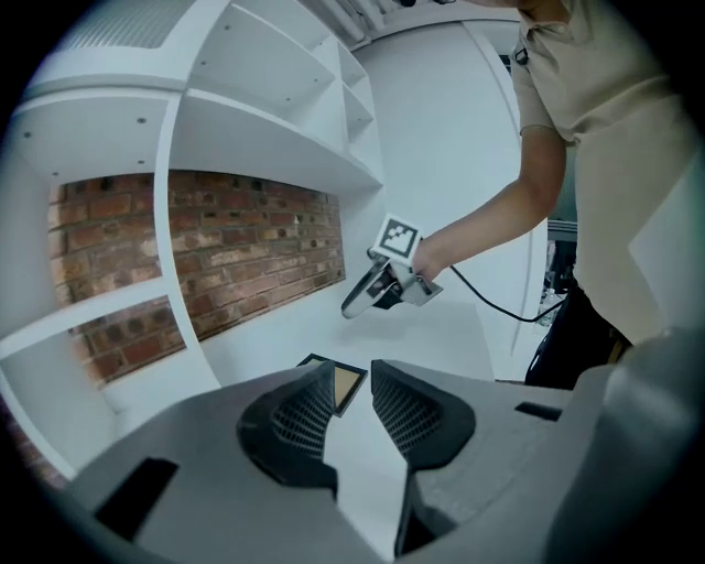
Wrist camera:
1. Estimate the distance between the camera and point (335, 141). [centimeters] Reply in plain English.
As far as I can tell, point (335, 141) is 37 centimeters from the camera.
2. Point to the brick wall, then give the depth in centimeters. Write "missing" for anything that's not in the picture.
(219, 255), 41 centimeters
